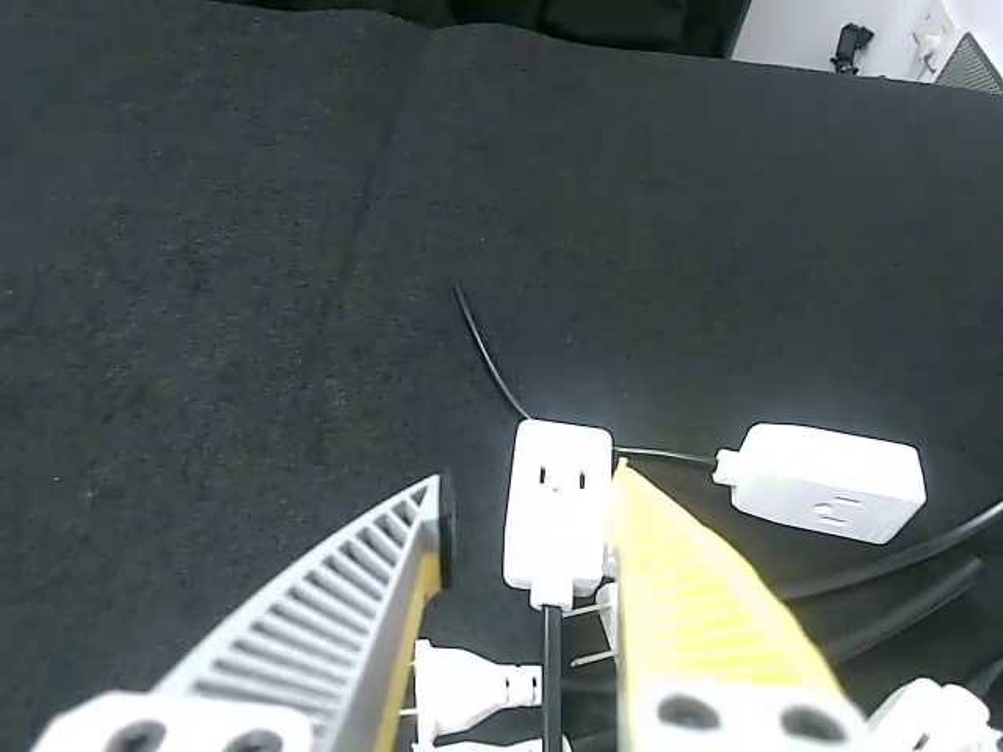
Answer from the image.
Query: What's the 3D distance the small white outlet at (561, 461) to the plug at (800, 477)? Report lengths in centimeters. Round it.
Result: 7
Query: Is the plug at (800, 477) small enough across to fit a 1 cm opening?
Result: no
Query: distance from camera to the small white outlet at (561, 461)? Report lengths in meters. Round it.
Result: 0.21
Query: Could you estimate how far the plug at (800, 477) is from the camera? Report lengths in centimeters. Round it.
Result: 21
